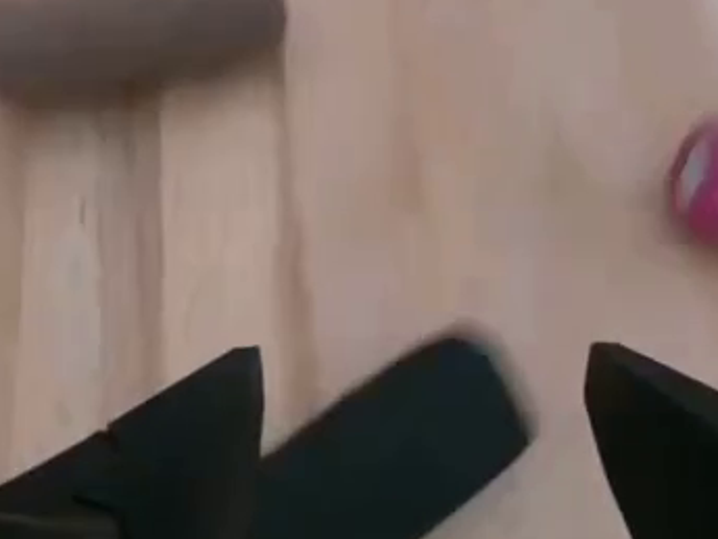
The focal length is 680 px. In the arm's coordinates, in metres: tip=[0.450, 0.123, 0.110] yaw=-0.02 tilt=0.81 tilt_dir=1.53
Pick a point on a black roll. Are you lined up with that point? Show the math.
Black roll: pixel (387, 458)
Going straight down, the gripper lands at: (391, 453)
Error right in the image ≈ -0.001 m
Error up in the image ≈ -0.001 m
Image right, in the arm's axes = (cos(yaw), sin(yaw)) = (cos(-0.02), sin(-0.02)) = (1.000, -0.020)
Image up, in the arm's axes = (-sin(yaw), cos(yaw)) = (0.020, 1.000)
Move = error right · image right + error up · image up = -0.001 · (1.000, -0.020) + (-0.001) · (0.020, 1.000) = (-0.001, -0.001) m
Goal = tip + move = (0.450, 0.123) + (-0.001, -0.001) = (0.449, 0.122) m
Length of the move = √((-0.001)² + (-0.001)²) = 0.001 m
Lined up (within 0.02 m)? 0.001 < 0.02, so yes
